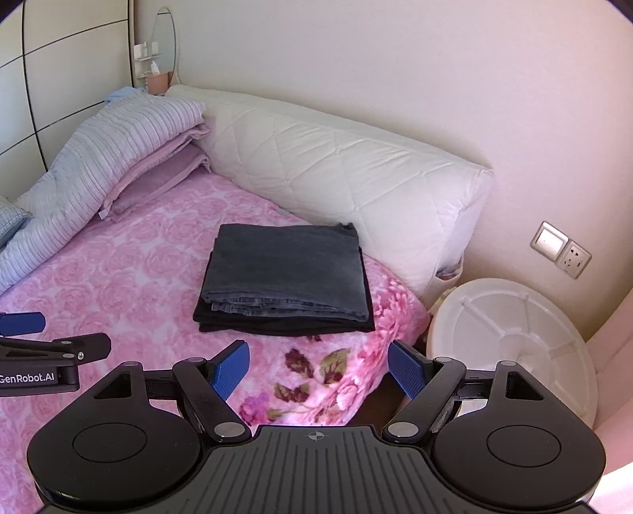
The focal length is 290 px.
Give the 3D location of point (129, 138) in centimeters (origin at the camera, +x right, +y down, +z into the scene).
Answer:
(-56.8, -43.0, 74.6)

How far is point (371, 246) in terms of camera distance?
27.85 inches

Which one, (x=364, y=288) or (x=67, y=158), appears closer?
(x=364, y=288)

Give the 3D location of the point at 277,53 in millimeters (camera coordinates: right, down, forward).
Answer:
(-110, -823, 872)

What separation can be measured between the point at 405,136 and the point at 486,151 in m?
0.240

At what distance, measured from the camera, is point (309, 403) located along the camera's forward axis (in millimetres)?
474

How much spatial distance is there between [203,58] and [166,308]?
51.34 inches

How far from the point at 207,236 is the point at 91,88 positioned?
1903mm

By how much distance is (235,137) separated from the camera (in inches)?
35.33

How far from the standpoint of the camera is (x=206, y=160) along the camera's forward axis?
102.2 cm

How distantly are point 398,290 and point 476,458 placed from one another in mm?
644

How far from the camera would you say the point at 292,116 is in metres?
0.791

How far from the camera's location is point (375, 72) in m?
0.698

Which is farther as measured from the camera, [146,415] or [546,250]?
[546,250]

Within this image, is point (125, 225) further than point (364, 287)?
Yes

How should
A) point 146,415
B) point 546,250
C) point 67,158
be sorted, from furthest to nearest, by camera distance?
point 67,158 → point 546,250 → point 146,415

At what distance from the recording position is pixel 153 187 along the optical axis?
0.918m

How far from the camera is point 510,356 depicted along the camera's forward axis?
51.4cm

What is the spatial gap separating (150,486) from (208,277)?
0.568 m

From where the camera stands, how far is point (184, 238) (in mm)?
783

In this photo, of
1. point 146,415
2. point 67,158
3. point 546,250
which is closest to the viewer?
point 146,415

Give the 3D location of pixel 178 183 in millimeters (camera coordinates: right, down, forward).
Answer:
(-475, -330, 981)

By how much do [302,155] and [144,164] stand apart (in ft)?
1.802
